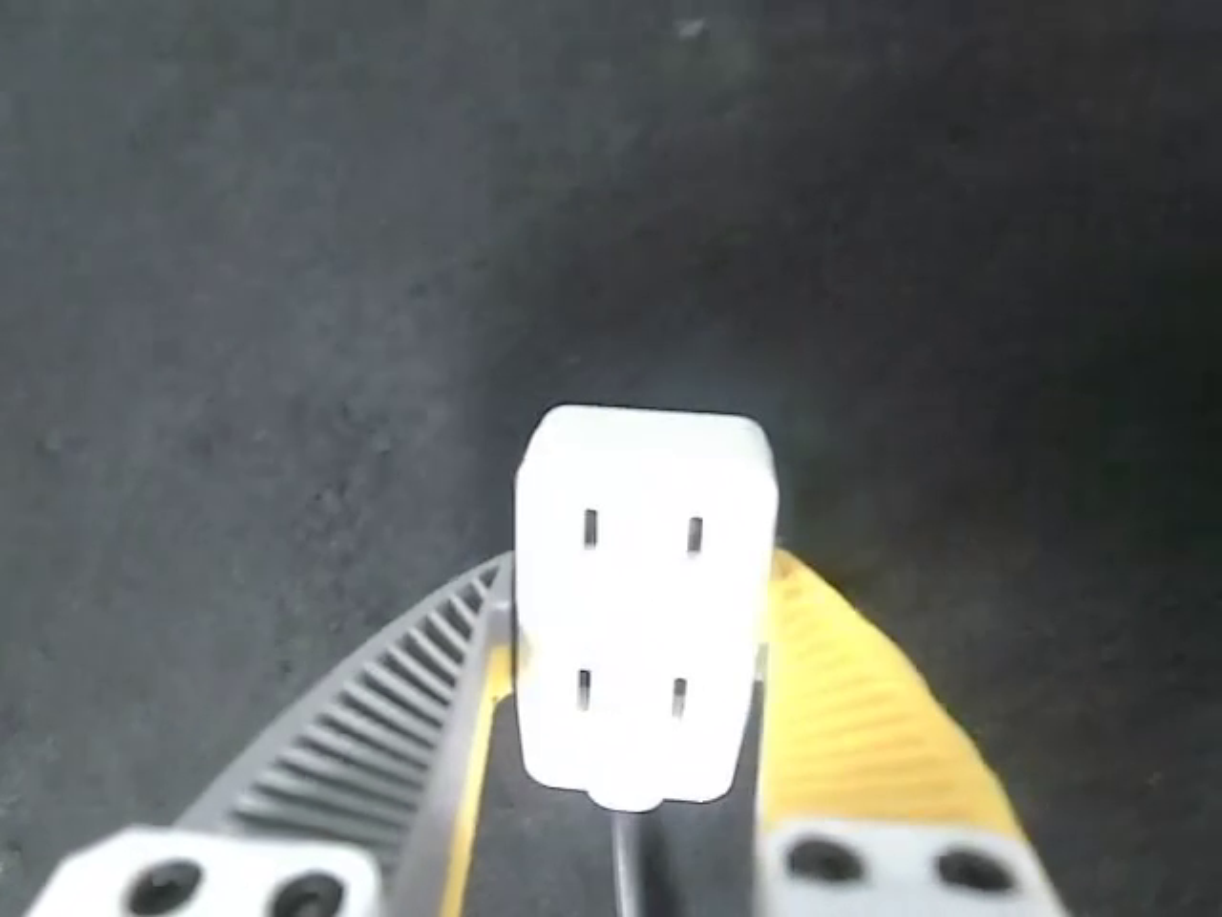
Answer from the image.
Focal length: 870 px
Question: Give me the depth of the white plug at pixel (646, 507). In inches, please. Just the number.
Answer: 4.1

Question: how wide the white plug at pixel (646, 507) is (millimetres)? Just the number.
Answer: 31

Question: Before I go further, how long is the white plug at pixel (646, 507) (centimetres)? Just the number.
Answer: 5.5

